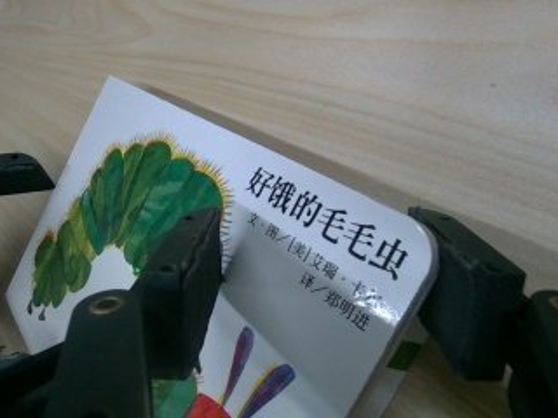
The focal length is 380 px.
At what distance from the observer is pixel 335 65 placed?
144 millimetres

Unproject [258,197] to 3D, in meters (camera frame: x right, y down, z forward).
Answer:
(-0.005, -0.003, 0.103)

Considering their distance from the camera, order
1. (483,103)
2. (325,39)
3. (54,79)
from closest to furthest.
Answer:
(483,103) → (325,39) → (54,79)

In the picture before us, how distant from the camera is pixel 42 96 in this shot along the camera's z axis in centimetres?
26.9

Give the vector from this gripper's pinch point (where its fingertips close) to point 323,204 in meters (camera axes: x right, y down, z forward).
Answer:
(0.001, -0.008, -0.022)

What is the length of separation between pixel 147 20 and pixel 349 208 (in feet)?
0.650

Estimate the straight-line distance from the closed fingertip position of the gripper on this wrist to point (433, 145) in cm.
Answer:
4.7

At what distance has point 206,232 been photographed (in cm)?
8.9

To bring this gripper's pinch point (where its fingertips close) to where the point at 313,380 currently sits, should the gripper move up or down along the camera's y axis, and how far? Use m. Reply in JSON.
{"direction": "down", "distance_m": 0.031}

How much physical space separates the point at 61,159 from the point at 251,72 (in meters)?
0.143

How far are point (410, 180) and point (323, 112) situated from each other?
1.70 inches

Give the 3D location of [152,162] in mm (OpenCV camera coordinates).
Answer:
(-53, -19, 159)

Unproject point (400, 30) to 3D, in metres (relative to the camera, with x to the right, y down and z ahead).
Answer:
(0.043, -0.063, 0.133)

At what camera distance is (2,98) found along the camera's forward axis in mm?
307

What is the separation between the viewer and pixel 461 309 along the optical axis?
0.070 metres

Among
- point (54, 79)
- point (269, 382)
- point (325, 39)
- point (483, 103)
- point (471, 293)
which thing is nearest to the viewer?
point (471, 293)

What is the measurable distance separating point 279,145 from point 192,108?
57 millimetres

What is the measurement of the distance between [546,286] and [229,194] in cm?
8.8

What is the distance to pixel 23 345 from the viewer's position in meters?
0.204

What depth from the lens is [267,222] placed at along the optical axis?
0.099 metres

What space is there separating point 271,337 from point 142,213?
87 mm

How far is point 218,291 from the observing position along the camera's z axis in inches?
3.96

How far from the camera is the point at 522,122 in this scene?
106 mm

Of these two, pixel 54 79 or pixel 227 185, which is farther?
pixel 54 79

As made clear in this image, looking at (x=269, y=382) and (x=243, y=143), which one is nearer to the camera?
(x=269, y=382)

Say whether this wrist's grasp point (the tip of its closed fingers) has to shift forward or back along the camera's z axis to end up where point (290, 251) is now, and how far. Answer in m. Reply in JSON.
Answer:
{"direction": "back", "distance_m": 0.020}

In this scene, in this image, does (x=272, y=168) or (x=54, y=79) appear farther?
(x=54, y=79)
